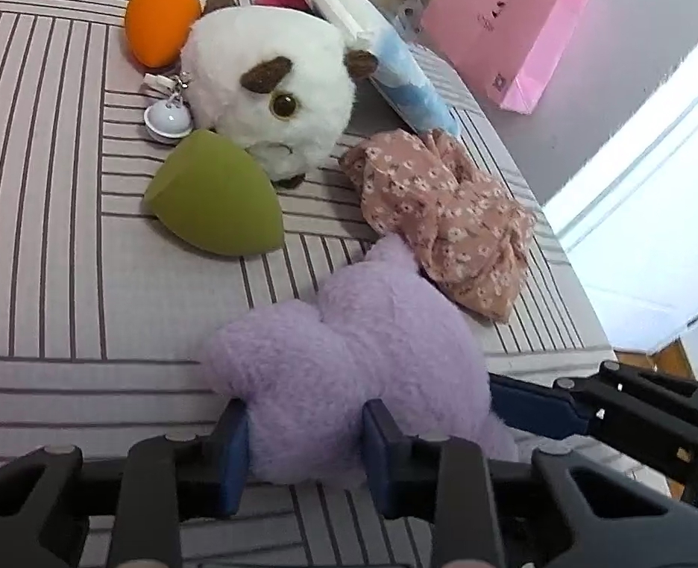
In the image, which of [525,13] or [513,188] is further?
[525,13]

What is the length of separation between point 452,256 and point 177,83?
13.2 centimetres

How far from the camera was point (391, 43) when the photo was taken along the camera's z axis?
0.727 feet

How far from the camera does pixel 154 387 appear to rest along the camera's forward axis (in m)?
0.17

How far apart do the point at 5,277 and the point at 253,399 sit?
0.09 meters

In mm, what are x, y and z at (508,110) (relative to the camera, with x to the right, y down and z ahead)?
(294, -314, 953)

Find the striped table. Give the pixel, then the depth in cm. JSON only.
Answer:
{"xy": [16, 301], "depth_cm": 15.7}

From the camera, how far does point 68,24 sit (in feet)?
0.80

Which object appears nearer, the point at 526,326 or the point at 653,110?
the point at 526,326

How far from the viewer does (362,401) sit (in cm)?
15.7

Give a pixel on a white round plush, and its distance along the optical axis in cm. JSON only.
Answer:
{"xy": [277, 85], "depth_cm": 19.2}

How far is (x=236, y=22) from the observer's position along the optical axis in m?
0.20

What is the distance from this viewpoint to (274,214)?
20.5 centimetres

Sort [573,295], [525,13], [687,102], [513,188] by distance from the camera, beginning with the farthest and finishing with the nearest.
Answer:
[525,13] → [687,102] → [513,188] → [573,295]

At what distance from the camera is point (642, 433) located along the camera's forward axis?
17.4 centimetres

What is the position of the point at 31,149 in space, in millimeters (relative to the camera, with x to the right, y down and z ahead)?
(-125, -54, 192)

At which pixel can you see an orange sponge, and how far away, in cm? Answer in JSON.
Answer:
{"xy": [162, 22], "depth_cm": 23.5}

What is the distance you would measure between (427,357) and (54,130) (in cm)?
17.3

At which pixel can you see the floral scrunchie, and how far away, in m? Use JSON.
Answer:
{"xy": [449, 212], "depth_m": 0.226}

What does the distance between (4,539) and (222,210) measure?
0.15 m

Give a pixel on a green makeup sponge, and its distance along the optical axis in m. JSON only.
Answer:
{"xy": [218, 197], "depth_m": 0.190}

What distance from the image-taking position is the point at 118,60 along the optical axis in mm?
244

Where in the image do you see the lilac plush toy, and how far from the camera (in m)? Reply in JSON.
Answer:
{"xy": [359, 361], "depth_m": 0.164}
